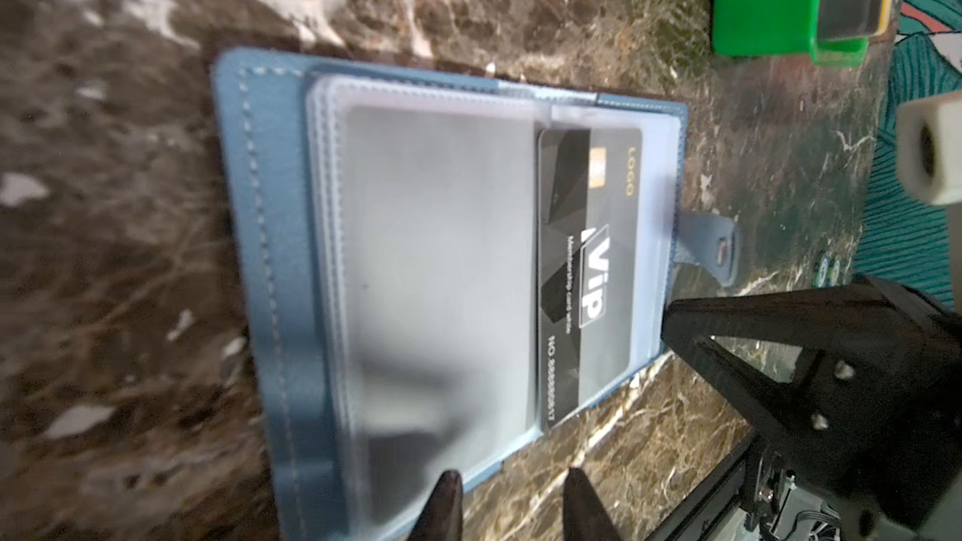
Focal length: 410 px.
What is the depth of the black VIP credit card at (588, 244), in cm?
13.1
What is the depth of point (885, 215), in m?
0.546
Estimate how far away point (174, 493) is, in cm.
7.5
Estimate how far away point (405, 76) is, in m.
0.089
